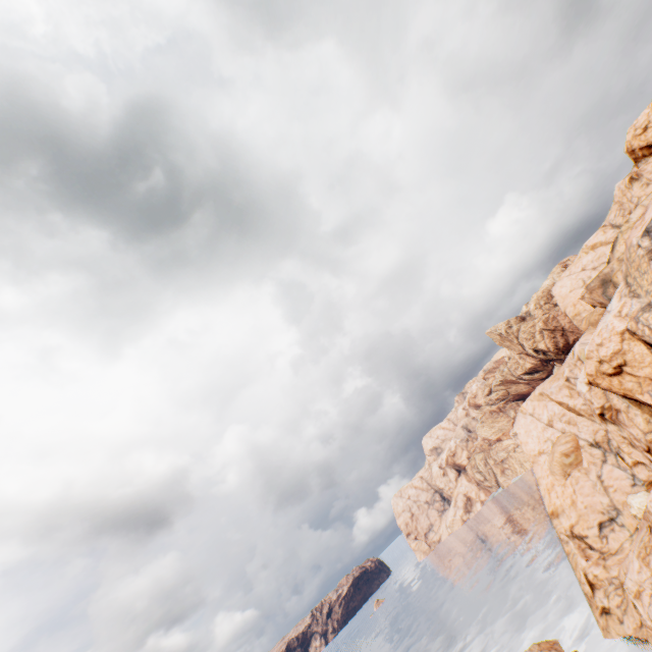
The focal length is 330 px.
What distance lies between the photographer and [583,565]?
1446 inches

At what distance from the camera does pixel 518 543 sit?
7262 cm

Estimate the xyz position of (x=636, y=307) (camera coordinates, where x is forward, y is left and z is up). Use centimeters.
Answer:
(2309, -2198, 134)

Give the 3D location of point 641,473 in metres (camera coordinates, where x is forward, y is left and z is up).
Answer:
(28.23, -27.31, -12.75)

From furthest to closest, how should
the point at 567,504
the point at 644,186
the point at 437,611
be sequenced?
1. the point at 437,611
2. the point at 567,504
3. the point at 644,186

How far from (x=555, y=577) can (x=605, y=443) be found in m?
27.4

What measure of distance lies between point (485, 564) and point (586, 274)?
7178 cm

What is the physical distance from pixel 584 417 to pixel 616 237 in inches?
813

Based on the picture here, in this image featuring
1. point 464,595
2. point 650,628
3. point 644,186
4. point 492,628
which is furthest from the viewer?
point 464,595

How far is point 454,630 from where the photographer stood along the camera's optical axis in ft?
202

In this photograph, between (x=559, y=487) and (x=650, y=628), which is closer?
(x=650, y=628)

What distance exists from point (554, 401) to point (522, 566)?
4060 cm

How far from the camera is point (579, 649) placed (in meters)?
34.3

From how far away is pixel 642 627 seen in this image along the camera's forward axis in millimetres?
29953

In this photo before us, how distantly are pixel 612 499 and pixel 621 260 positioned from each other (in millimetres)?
26716

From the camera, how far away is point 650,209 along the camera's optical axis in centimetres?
2305

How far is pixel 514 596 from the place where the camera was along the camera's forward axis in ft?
178

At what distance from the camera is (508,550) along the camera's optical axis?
73500 mm

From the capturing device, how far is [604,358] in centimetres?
2575

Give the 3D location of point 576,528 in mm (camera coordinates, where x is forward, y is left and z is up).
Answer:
(40594, -31143, -25181)

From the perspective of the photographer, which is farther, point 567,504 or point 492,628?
point 492,628

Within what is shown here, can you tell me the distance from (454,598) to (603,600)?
53633 mm

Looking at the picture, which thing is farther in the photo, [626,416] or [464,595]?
[464,595]
